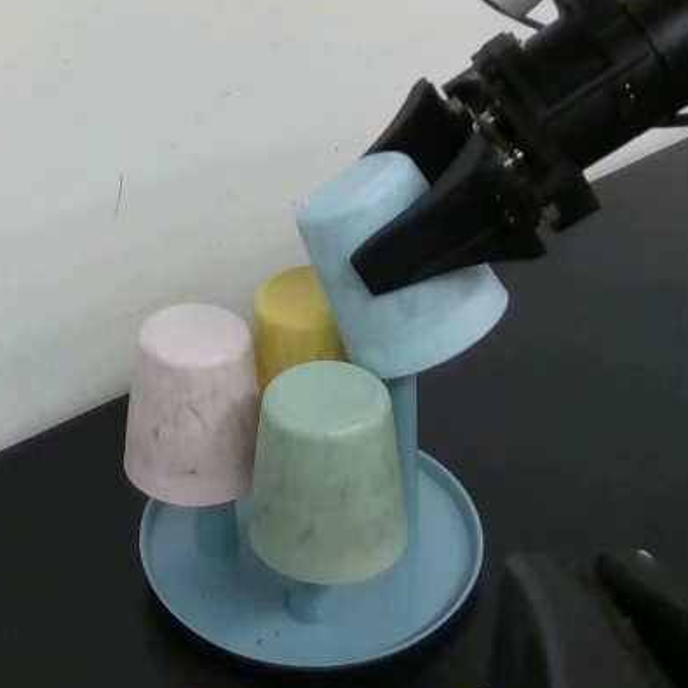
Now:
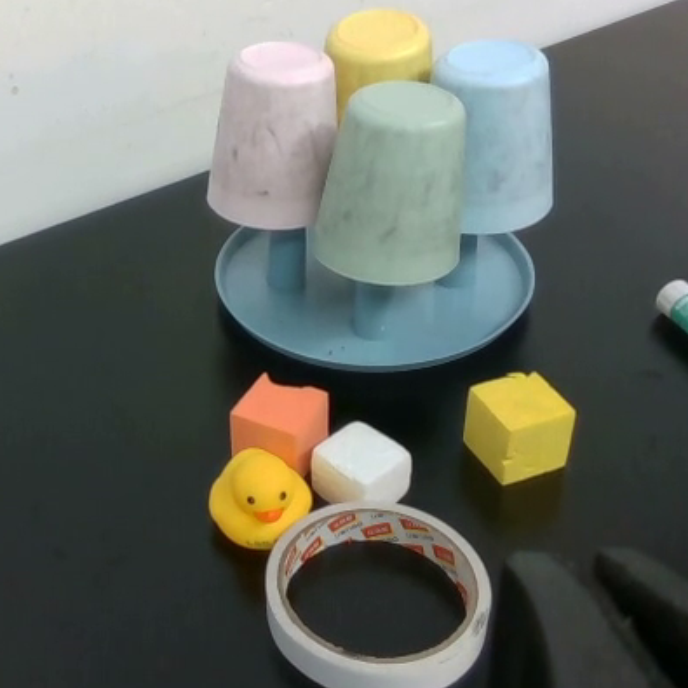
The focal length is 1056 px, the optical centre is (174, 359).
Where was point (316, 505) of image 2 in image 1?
out of view
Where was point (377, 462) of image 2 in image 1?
out of view
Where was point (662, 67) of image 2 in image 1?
[604, 256]
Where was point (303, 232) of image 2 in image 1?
[234, 503]
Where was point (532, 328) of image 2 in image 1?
[483, 602]
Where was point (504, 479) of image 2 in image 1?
out of view
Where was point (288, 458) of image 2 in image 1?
out of view
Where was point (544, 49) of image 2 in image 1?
hidden
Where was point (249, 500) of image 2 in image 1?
out of view
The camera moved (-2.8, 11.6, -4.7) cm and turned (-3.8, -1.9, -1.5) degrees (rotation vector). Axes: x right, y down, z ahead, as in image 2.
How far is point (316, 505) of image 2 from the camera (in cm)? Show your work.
Same point in image 1: out of view, so can't triangulate
Depth by eye ≈ 50.5 cm
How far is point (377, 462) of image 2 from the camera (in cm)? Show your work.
Same point in image 1: out of view, so can't triangulate
Depth by eye ≈ 49.0 cm
